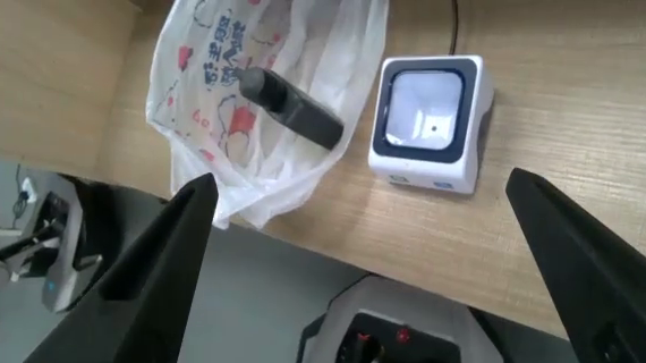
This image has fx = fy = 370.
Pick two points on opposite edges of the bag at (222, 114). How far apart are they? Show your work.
Actual span ≈ 23.3 cm
Edges: (146, 114), (359, 114)
Span in the image = 359 - 146 = 213 px
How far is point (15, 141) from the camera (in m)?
0.607
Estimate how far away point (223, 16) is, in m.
0.451
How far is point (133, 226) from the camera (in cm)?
169.4
